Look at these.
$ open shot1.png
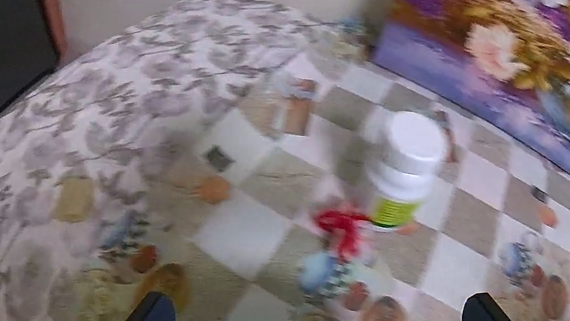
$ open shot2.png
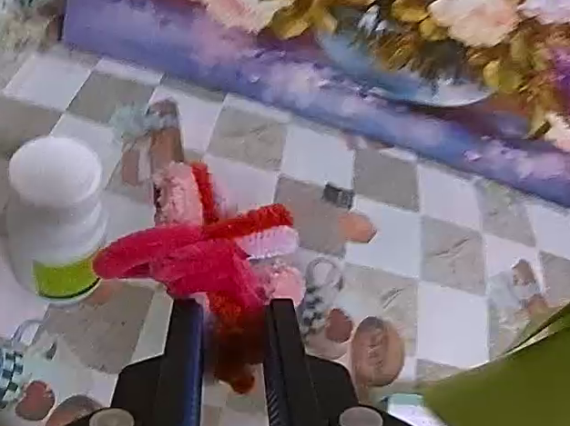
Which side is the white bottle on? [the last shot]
left
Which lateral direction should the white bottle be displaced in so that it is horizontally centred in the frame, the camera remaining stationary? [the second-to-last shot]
left
